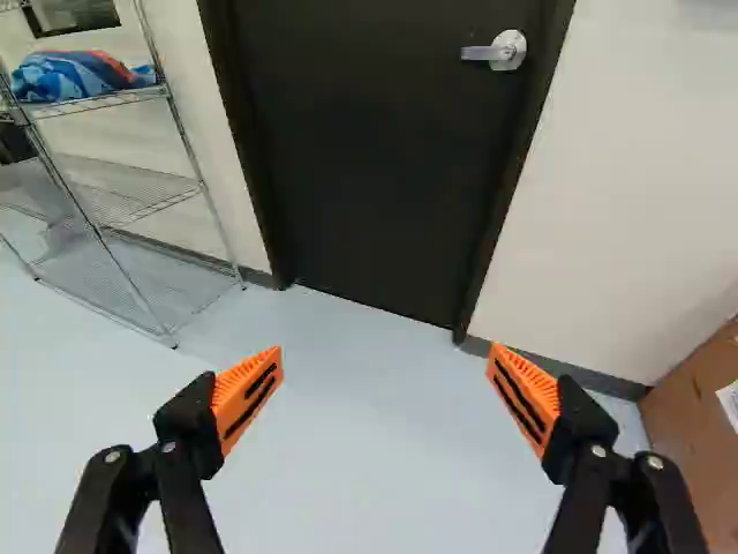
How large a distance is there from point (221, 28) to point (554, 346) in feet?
4.910

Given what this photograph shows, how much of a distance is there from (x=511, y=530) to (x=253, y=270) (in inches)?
56.33

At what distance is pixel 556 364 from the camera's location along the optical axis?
1.029 m

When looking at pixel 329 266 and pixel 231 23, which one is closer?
pixel 231 23

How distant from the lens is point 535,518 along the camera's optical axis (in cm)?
72.2

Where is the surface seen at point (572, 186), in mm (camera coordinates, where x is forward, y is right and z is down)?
(696, 497, -261)

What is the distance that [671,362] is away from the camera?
34.12 inches

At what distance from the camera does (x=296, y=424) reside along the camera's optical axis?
2.960ft

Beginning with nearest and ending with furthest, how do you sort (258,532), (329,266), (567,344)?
(258,532), (567,344), (329,266)

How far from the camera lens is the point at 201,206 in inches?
51.51

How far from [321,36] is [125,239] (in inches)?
71.10

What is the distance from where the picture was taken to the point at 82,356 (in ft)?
3.559

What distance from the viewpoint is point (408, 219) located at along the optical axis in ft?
3.285

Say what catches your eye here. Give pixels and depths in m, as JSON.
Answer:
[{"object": "handle", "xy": [496, 50], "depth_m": 0.597}, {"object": "door", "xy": [369, 150], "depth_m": 0.906}]

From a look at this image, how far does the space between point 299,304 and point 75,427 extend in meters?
0.854

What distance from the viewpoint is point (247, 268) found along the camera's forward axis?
4.736 ft

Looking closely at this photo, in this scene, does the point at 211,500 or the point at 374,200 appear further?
the point at 374,200

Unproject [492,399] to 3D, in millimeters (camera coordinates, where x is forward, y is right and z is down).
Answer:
(975, 408, 396)
